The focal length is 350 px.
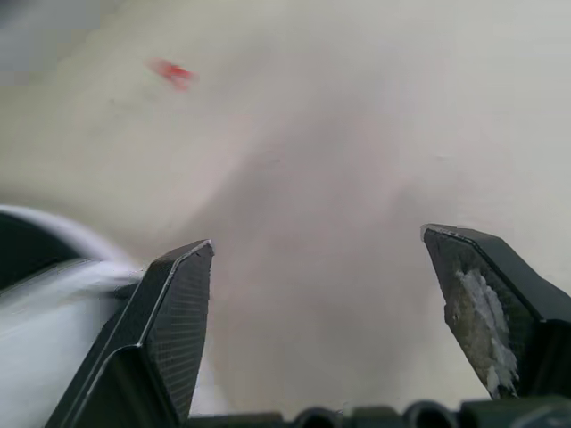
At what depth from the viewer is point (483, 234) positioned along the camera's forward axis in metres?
0.081

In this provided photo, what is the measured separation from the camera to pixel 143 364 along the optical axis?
0.061 meters

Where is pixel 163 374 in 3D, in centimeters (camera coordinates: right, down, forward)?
(-2.3, 3.0, 6.5)

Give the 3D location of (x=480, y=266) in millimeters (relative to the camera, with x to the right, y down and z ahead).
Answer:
(41, 11, 73)

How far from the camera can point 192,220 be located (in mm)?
158

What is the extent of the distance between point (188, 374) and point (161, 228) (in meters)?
0.091

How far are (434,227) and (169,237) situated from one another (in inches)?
4.30

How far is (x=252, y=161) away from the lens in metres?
0.167

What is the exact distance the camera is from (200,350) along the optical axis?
3.46 inches

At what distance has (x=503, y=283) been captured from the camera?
6.6 centimetres

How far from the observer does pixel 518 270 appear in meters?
0.068

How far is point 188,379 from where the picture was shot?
0.254 feet

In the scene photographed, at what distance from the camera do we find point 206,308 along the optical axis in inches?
3.85

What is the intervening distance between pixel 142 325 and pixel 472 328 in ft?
0.230

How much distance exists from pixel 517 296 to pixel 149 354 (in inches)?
2.65

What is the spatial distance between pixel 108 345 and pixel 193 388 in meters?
0.028

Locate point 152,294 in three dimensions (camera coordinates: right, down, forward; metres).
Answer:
(-0.027, 0.016, 0.070)
